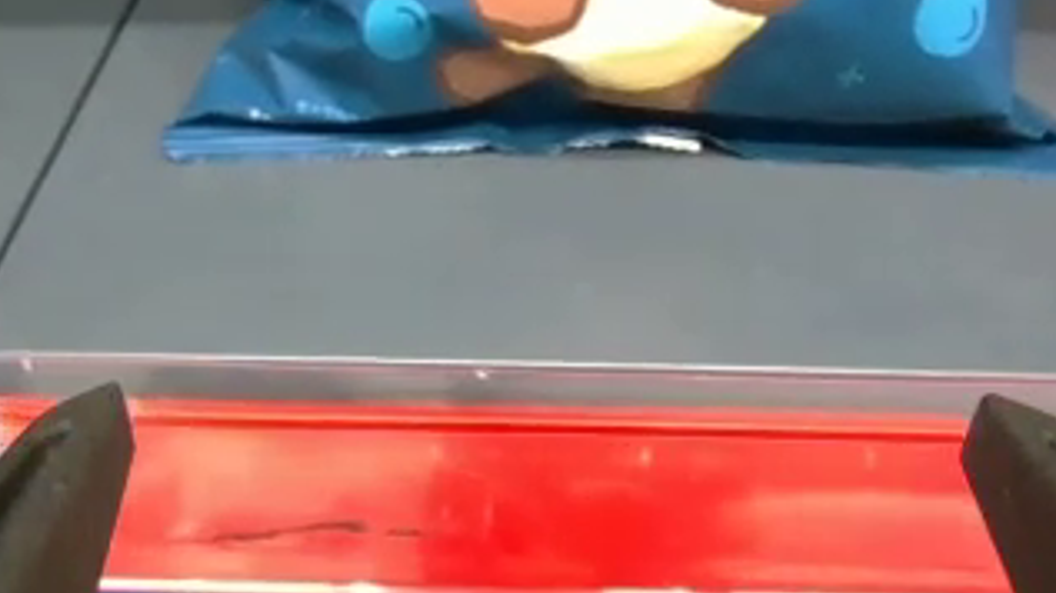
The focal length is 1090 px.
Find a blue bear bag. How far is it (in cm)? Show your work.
Position in the image: (754, 8)
Edges: (263, 5), (1012, 16)
Size in the image = √((1012 - 263)² + (16 - 5)²) = 749 px
Physical size ≈ 16.5 cm
Depth = focal length × physical size / size in the image = 1090 × 16.5 / 749 = 24.0 cm
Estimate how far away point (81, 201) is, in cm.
24.7
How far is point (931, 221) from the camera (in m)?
0.240
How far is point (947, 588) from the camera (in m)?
0.215
